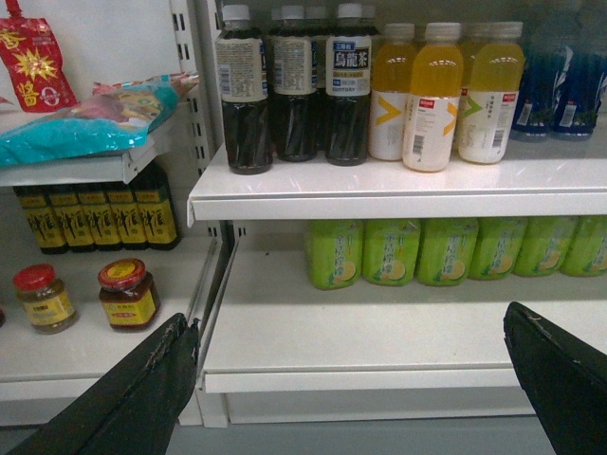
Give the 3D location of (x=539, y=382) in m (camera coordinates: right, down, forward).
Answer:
(0.053, 0.034, 0.087)

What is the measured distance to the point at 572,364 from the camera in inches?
3.00

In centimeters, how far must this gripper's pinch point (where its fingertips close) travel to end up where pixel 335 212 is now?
39.7

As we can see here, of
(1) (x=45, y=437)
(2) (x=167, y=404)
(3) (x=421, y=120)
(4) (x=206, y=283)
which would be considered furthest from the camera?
(4) (x=206, y=283)

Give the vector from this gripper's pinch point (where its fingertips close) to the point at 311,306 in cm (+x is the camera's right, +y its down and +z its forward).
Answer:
(-0.6, 10.9, 58.9)

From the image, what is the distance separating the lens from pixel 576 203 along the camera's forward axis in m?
0.487

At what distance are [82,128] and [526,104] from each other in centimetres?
67.4

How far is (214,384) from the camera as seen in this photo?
22.62 inches

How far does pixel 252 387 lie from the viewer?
57.7 centimetres

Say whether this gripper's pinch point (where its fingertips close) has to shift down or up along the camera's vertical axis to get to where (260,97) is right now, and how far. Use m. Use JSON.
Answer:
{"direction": "up", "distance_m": 0.203}

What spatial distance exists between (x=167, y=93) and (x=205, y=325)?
39.8 centimetres

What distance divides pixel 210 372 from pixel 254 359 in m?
0.069

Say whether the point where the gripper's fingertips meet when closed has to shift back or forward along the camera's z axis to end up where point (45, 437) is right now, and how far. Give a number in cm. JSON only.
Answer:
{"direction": "back", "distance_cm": 3.8}

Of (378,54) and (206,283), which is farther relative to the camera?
(206,283)

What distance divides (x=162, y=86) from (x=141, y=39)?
157 millimetres

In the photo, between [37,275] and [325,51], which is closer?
[325,51]

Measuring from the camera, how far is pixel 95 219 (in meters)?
0.811

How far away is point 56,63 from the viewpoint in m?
0.674

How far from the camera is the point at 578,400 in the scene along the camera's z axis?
7.6 centimetres

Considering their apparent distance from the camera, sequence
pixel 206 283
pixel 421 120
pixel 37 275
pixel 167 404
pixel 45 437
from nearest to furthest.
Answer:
pixel 45 437, pixel 167 404, pixel 421 120, pixel 37 275, pixel 206 283

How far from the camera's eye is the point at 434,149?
515 mm

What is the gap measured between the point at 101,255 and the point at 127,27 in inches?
18.38

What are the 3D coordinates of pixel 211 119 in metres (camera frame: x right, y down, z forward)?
(-0.206, -0.238, 0.795)

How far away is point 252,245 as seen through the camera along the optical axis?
0.873m

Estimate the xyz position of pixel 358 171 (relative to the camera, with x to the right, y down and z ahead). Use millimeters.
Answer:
(69, -91, 551)

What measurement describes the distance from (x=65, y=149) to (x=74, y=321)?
36.3 cm
